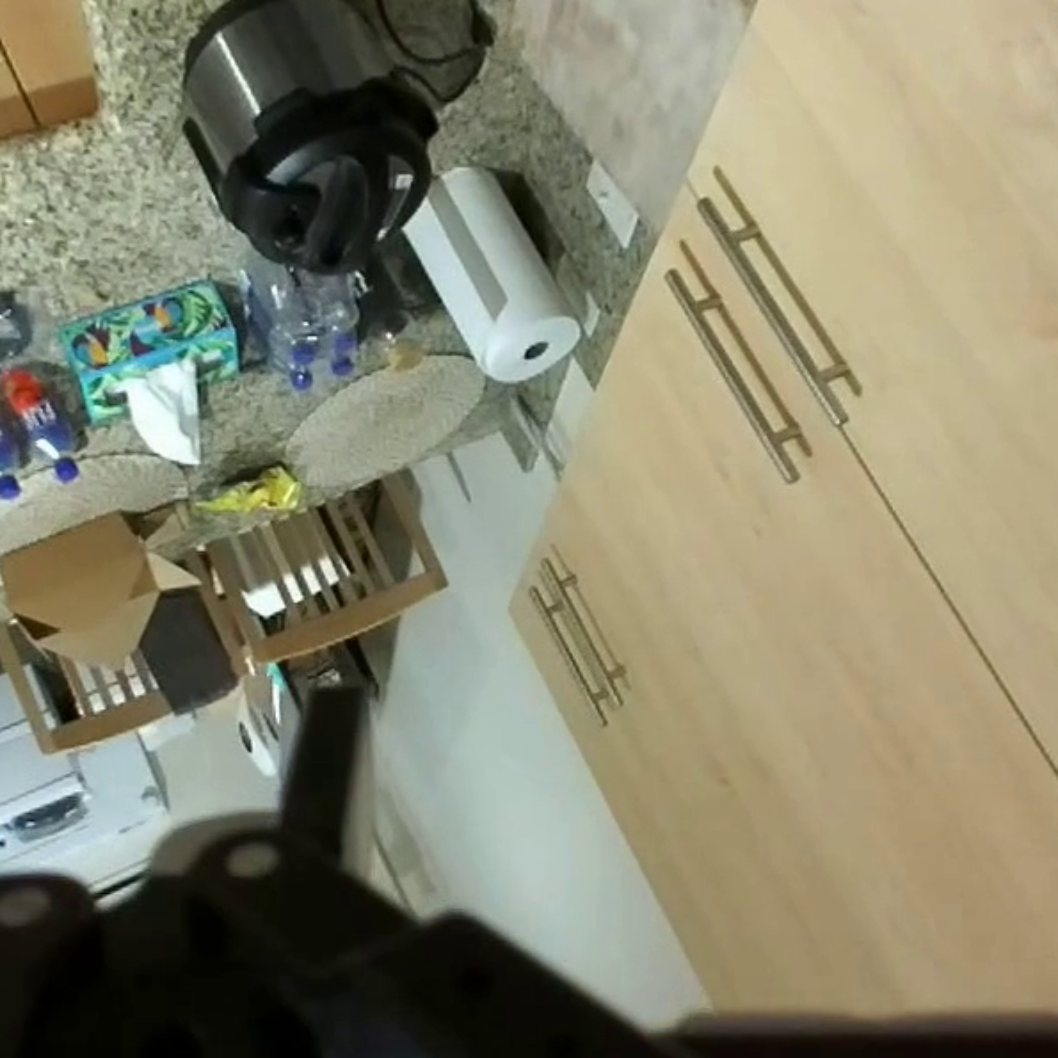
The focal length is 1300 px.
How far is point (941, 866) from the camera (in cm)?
101.5
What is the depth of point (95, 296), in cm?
172.4
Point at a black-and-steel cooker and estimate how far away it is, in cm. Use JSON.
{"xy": [308, 128], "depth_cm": 133.5}
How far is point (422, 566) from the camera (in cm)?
313.4
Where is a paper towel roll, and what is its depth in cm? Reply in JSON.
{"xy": [488, 271], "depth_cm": 178.6}
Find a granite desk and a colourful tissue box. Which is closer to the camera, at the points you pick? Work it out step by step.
Granite desk: at (54, 200), depth ≈ 155.4 cm
Colourful tissue box: at (148, 338), depth ≈ 179.0 cm
Depths: 155.4 < 179.0
Answer: granite desk
